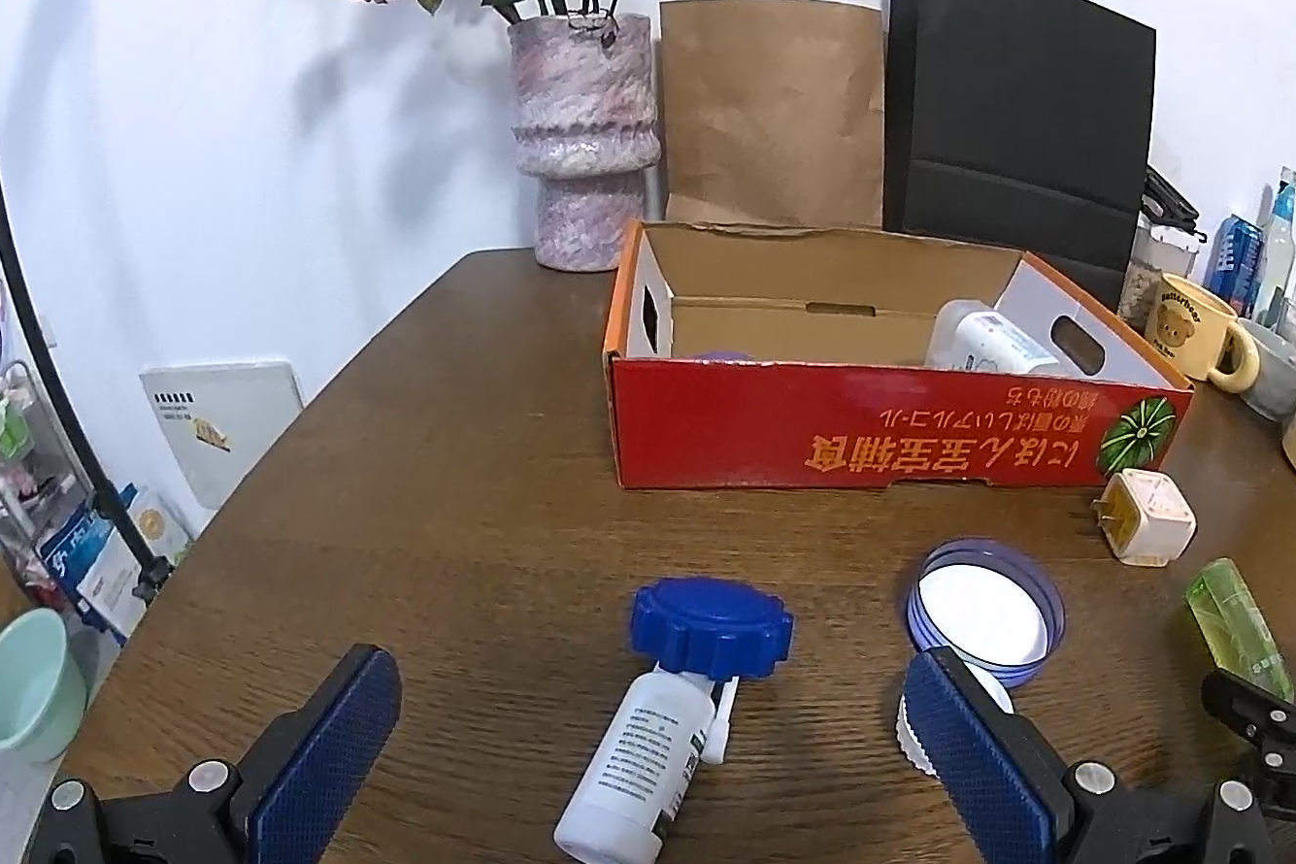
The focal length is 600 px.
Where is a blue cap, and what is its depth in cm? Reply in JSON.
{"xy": [711, 627], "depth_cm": 17.2}
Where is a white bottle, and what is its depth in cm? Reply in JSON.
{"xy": [618, 815], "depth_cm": 13.7}
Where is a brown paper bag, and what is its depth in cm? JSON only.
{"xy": [776, 87], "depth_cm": 44.0}
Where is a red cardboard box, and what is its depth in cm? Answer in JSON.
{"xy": [835, 399], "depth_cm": 24.3}
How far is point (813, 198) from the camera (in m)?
0.485
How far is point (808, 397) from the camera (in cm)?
24.3
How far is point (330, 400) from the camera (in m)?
0.362
